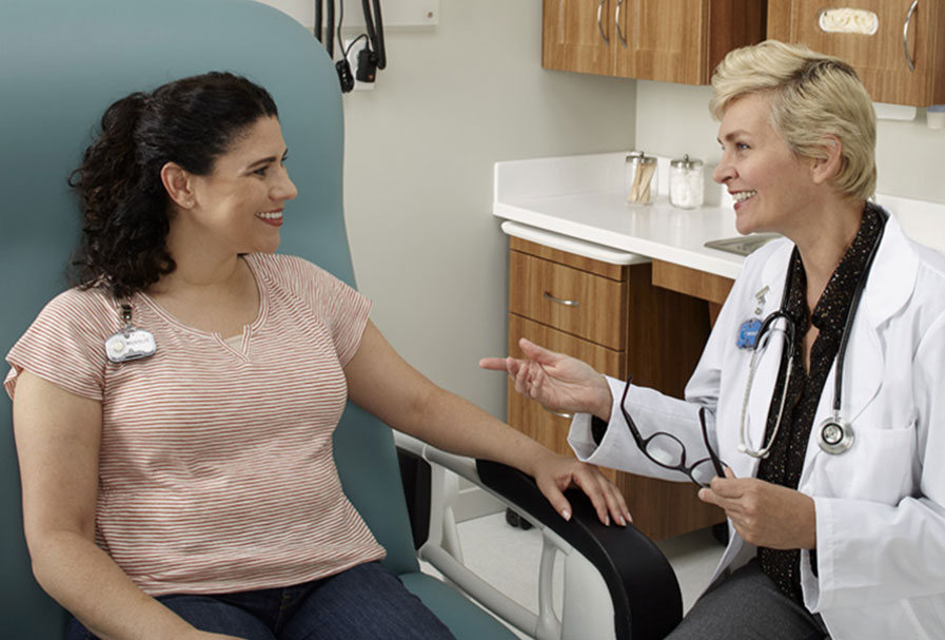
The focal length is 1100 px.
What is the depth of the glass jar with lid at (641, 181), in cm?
291.6
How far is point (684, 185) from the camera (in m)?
2.859
